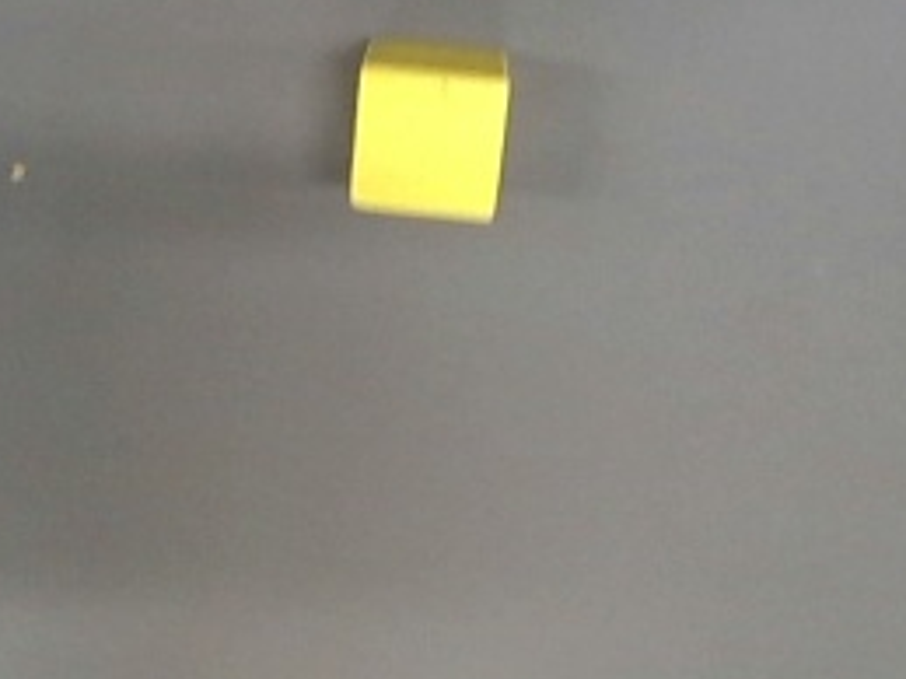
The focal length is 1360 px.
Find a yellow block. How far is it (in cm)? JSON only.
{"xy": [425, 134], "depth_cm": 45.3}
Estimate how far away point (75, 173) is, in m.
0.510
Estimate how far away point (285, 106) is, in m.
0.500
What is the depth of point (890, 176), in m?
0.502
